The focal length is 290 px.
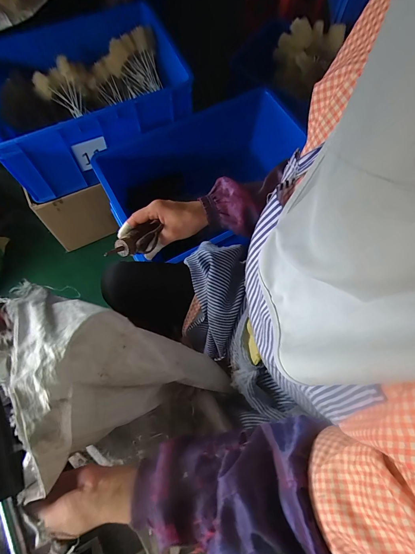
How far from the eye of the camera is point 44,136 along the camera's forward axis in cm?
80.8

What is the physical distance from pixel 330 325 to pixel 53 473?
32.3 centimetres

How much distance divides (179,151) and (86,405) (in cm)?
88.6

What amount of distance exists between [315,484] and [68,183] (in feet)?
3.486

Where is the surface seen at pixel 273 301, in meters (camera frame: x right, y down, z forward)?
(0.060, 0.024, 0.260)

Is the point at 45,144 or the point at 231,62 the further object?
the point at 231,62

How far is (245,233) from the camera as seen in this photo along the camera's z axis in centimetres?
45.4

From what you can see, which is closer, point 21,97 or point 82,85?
point 21,97

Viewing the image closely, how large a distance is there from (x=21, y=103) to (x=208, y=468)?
1.119 meters

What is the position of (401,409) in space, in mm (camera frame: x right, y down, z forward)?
(105, 73, 151)

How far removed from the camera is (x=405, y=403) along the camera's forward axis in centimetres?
15.0

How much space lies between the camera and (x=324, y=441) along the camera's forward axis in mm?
246

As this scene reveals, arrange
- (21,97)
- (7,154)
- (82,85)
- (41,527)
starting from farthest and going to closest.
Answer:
(82,85) → (21,97) → (7,154) → (41,527)

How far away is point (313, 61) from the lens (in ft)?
4.644

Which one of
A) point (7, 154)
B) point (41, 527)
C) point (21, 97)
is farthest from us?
point (21, 97)

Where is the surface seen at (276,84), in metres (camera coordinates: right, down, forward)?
(0.339, -0.940, 1.520)

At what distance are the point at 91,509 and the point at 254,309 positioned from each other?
27.7cm

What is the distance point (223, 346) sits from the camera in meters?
0.540

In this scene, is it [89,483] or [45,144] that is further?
[45,144]

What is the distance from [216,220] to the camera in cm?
44.4

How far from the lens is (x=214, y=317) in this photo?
525mm

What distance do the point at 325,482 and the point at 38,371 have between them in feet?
0.964

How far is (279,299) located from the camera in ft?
0.832
